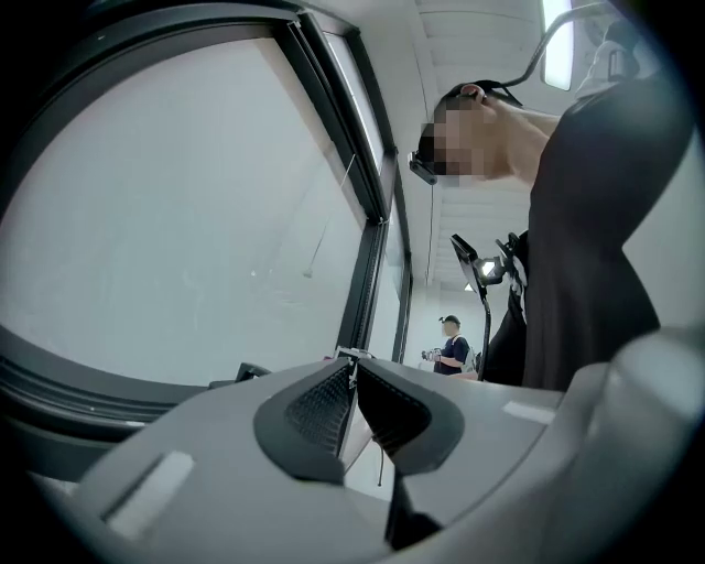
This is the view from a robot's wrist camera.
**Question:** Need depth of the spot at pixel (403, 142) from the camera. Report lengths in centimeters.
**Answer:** 116.3 cm

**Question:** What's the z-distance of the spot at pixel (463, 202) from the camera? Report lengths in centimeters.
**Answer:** 163.8 cm

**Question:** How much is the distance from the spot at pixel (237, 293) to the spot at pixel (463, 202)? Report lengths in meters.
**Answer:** 2.244 m

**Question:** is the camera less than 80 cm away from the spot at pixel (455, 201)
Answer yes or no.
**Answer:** no

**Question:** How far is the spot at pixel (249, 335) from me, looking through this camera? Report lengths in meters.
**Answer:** 0.295 m

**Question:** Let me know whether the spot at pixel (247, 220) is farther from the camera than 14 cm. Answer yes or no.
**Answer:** yes

